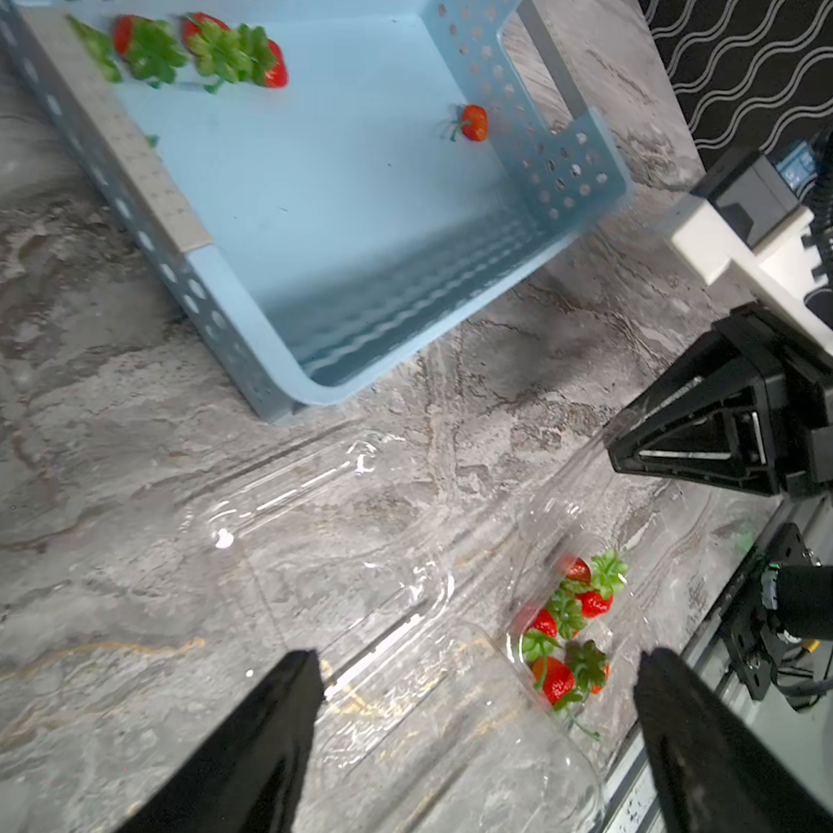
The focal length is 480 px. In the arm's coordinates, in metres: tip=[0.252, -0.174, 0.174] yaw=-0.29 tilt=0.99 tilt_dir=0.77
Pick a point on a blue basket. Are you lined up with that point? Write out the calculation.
Blue basket: pixel (330, 231)
Going straight down, the gripper lands at: (266, 633)
Gap right in the image ≈ 0.003 m
Gap up in the image ≈ 0.206 m
Image right, in the arm's axes = (cos(yaw), sin(yaw)) = (cos(-0.29), sin(-0.29)) = (0.958, -0.286)
Image up, in the arm's axes = (-sin(yaw), cos(yaw)) = (0.286, 0.958)
Move = gap right * image right + gap up * image up = 0.003 * (0.958, -0.286) + 0.206 * (0.286, 0.958) = (0.062, 0.196) m
Target = tip + move = (0.252, -0.174) + (0.062, 0.196) = (0.314, 0.022) m
Distance to move = sqrt(0.062^2 + 0.196^2) = 0.206 m
Lined up (within 0.02 m)? 0.206 >= 0.02, so no
